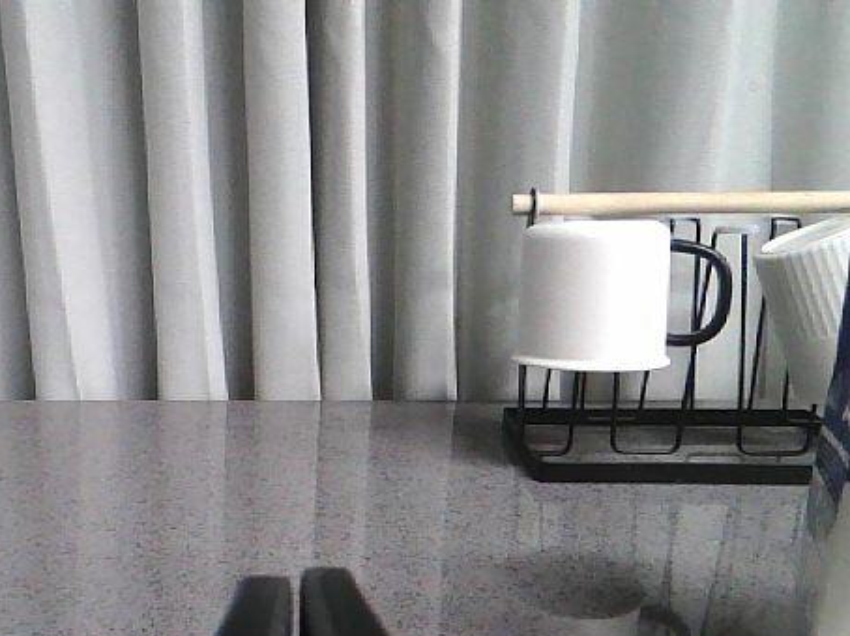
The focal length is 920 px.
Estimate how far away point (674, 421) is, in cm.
67.7
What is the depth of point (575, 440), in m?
0.638
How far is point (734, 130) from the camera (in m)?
0.709
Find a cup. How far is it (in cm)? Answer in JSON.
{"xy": [596, 275], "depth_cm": 53.0}
